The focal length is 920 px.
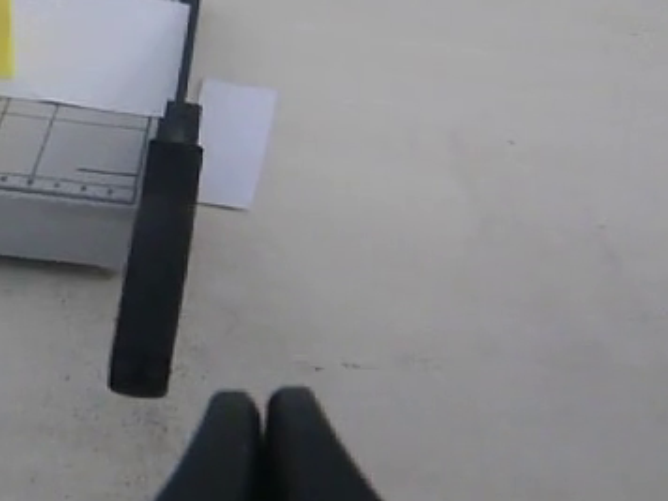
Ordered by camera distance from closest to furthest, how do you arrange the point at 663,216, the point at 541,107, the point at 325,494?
the point at 325,494 → the point at 663,216 → the point at 541,107

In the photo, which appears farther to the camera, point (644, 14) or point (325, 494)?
point (644, 14)

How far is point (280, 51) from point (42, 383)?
0.879ft

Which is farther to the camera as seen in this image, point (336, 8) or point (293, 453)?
point (336, 8)

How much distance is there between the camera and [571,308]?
0.404 m

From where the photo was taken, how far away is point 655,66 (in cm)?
58.6

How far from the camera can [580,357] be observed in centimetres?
38.2

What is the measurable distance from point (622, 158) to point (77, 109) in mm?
284

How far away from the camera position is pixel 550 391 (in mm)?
366

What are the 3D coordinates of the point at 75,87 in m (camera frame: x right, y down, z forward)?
(-0.113, -0.071, 0.396)

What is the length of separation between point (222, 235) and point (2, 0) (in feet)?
0.438

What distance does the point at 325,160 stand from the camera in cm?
45.3

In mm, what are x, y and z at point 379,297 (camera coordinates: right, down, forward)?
(19, 19, 388)

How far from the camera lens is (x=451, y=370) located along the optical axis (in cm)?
36.4

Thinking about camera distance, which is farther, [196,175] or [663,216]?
[663,216]

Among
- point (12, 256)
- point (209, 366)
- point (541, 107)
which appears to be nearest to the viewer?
point (209, 366)

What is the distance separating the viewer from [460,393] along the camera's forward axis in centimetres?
35.7

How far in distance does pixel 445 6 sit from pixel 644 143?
16.4 centimetres

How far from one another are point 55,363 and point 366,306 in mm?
126

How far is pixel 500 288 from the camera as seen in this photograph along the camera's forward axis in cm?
40.5

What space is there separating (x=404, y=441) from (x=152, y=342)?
0.114 metres

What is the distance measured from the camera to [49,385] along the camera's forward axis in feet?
1.061

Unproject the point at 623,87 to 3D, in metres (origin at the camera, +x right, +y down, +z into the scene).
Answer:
(0.170, -0.097, 0.558)
